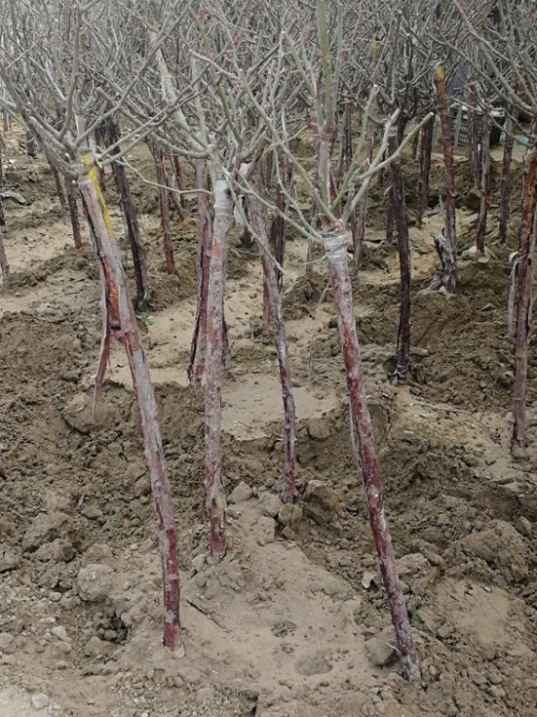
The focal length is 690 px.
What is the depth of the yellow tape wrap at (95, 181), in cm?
290.4
